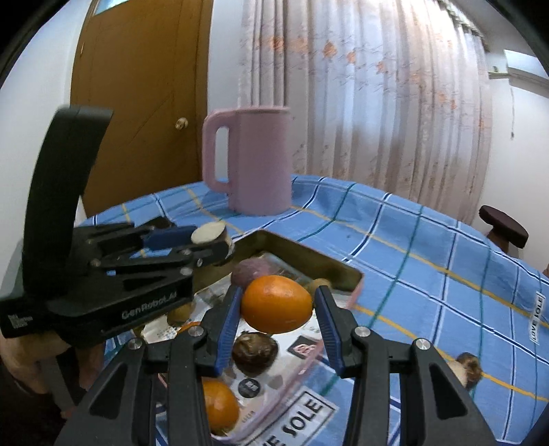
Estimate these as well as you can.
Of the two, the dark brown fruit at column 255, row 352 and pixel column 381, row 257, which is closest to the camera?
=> the dark brown fruit at column 255, row 352
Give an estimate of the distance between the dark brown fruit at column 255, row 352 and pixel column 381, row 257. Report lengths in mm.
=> ~241 mm
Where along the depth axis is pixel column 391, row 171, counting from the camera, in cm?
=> ~118.4 cm
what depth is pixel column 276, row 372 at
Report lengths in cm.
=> ~15.2 cm
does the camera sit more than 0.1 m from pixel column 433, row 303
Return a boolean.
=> true
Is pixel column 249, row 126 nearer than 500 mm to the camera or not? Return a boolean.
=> true
